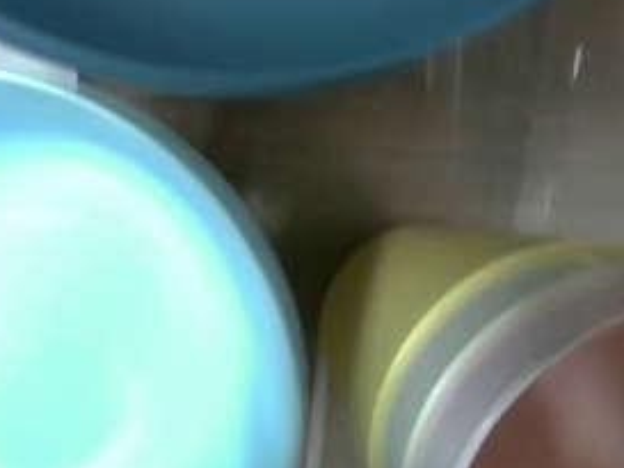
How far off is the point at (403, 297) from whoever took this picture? around 16.0cm
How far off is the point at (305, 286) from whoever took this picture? around 22.9cm
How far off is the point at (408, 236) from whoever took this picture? around 21.0cm
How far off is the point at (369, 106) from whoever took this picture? around 22.3cm
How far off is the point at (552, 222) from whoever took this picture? around 24.2cm
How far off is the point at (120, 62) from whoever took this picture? around 14.2cm
